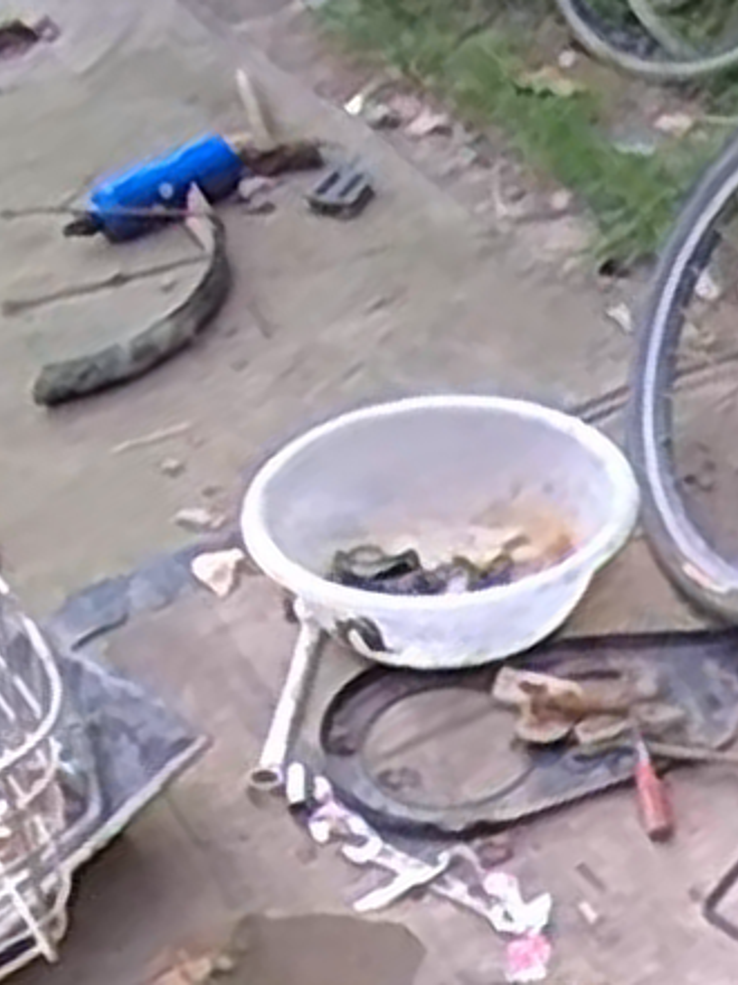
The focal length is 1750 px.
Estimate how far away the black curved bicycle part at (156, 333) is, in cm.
194.9
